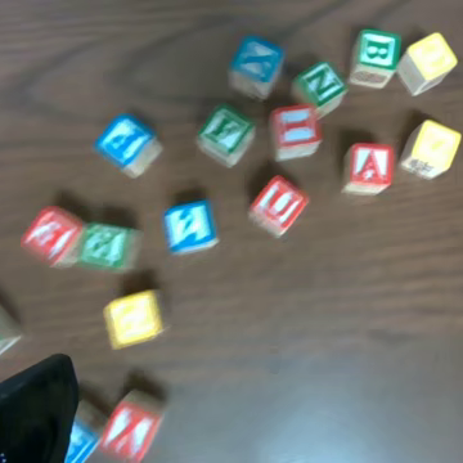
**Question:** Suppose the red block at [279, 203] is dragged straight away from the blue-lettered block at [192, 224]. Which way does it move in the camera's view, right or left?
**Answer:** right

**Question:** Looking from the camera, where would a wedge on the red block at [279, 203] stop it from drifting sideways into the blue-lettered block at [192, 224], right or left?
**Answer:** left

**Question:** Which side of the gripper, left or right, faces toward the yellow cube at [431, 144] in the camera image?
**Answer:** right

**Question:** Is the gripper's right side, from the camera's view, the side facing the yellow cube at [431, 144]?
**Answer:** yes

